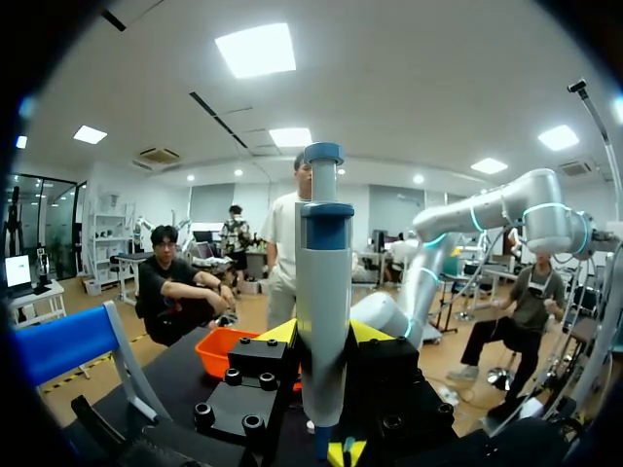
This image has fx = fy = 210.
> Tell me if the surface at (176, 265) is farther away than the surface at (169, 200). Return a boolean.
False
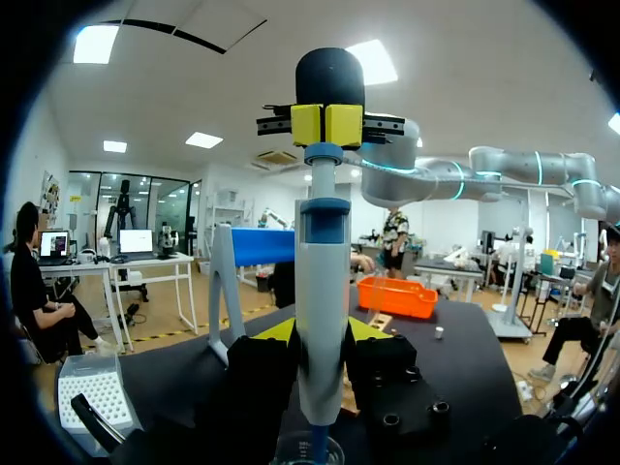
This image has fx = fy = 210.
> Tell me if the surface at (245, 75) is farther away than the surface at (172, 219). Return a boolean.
False
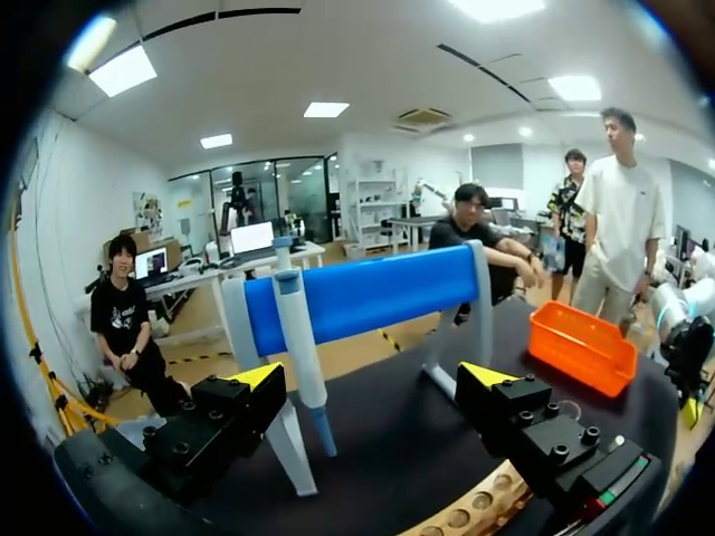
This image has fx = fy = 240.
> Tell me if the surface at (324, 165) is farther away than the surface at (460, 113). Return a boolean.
True
